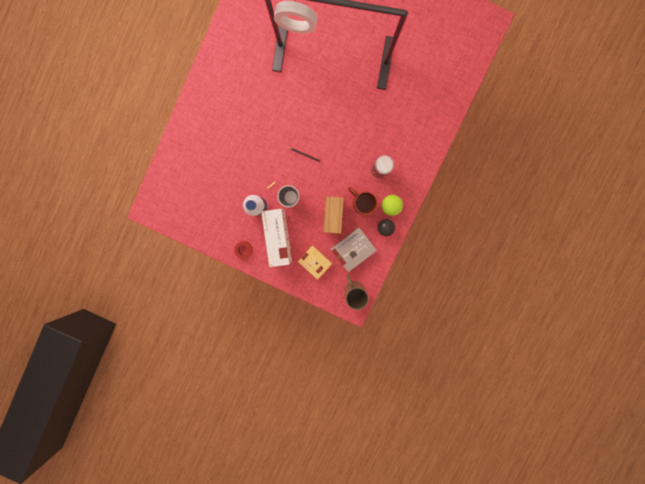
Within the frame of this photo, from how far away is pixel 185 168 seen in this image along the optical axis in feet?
4.057

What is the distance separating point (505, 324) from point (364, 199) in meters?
1.179

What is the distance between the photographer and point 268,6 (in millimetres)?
960

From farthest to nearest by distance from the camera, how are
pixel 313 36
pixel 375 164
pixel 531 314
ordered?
1. pixel 531 314
2. pixel 313 36
3. pixel 375 164

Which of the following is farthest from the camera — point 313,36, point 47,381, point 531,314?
point 531,314

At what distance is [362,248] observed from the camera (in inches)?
47.85

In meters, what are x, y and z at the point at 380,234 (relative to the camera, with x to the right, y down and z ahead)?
(0.183, -0.024, 1.217)

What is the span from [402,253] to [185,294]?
1.111 m

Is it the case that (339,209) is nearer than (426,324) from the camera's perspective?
Yes

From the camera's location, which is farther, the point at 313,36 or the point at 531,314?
the point at 531,314

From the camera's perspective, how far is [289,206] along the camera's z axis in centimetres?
116.3

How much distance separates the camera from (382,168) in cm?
109.5

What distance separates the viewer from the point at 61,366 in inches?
66.23

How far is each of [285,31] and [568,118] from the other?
1.449 meters

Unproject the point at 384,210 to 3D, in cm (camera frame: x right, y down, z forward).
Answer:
(19.5, -9.7, 119.5)

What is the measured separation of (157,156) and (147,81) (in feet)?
2.831

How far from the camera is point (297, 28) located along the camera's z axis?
40.28 inches

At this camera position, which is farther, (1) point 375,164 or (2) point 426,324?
(2) point 426,324

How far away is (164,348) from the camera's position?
195.8cm

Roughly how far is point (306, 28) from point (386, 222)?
0.583 metres

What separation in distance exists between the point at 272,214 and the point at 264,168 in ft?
0.584

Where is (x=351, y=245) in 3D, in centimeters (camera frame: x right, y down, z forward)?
(9.1, 1.1, 121.5)

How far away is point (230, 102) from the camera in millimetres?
1219
